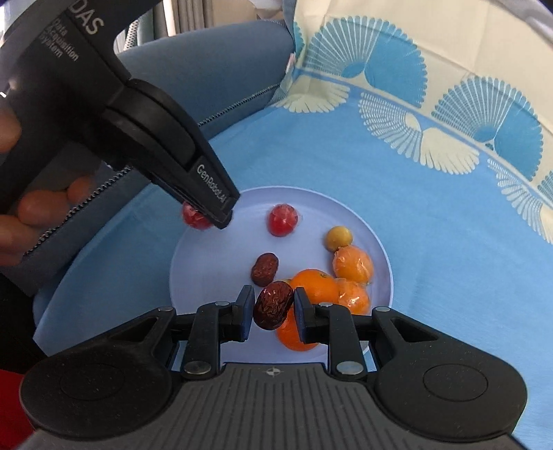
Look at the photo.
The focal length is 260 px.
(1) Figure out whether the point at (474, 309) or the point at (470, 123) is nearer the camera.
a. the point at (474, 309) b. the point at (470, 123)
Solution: a
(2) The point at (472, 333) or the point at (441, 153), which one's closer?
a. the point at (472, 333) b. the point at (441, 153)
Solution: a
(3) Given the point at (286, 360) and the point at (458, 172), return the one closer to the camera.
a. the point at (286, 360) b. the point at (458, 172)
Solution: a
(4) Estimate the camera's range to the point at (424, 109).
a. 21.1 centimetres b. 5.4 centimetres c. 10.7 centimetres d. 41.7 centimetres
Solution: d
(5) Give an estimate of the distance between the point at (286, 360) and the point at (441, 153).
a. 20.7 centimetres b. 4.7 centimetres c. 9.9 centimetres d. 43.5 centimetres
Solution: d
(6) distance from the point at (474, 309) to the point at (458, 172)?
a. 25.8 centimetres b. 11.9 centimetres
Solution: a
